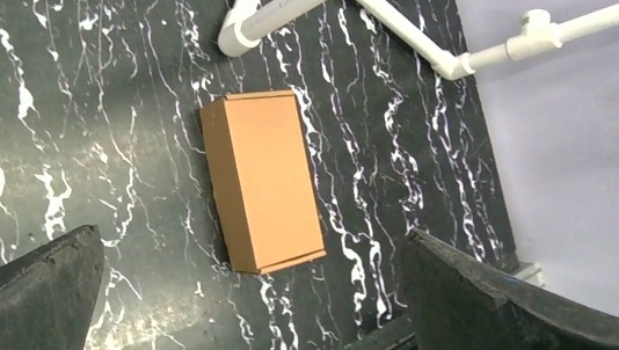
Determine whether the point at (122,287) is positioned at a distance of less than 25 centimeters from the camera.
no
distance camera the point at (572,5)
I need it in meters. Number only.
0.794
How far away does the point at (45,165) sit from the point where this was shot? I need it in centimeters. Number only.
42.4
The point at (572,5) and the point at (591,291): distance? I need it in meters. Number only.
0.459
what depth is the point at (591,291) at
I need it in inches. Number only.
34.2
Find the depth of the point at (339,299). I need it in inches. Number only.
24.6
